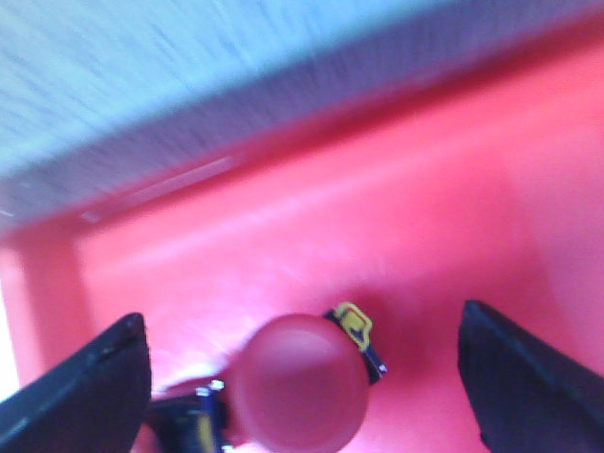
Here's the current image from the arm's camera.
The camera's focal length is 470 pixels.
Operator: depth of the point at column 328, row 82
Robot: ~15.4 cm
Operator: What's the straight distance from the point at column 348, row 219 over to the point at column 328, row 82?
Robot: ~6.1 cm
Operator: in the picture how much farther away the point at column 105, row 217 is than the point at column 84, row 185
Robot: ~3.3 cm
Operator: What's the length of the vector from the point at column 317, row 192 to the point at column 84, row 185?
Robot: ~9.0 cm
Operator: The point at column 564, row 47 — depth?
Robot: ~18.5 cm
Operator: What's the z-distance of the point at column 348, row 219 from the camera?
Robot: ~19.4 cm
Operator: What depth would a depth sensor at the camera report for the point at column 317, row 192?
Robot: ~19.7 cm
